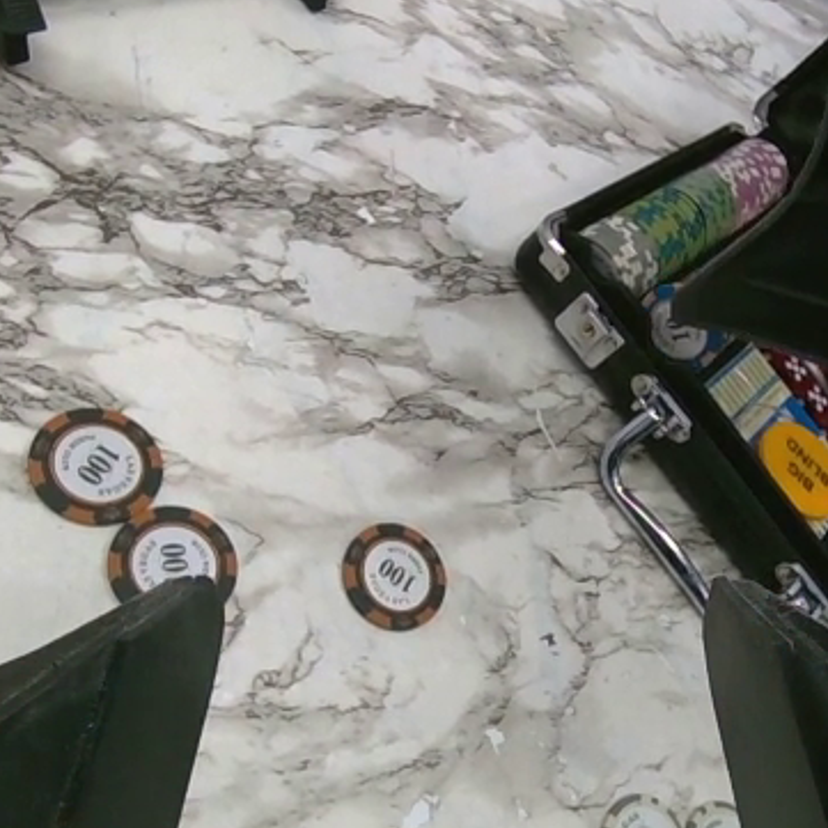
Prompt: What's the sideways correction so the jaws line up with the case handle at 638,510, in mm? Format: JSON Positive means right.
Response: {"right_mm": 67}

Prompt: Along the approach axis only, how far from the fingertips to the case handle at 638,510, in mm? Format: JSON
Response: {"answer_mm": 164}

